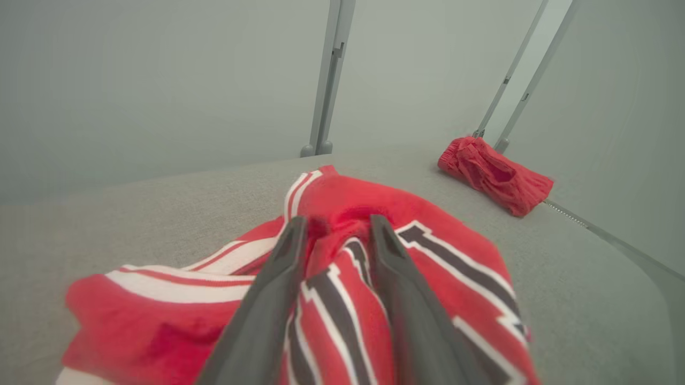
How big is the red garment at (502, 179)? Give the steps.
Physical span ~ 15.0 cm
Opposite edges: (448, 147), (540, 202)
Apparent span = sqrt((540 - 448)**2 + (202 - 147)**2) = 107 px
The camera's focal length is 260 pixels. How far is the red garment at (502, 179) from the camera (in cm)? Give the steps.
Depth = focal length * physical span / apparent span = 260 * 15.0 / 107 = 36.4 cm
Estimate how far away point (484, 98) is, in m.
1.134
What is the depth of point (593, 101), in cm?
88.9
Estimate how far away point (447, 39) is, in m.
0.798
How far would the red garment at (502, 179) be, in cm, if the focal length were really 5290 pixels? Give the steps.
Depth = focal length * physical span / apparent span = 5290 * 15.0 / 107 = 741.6 cm
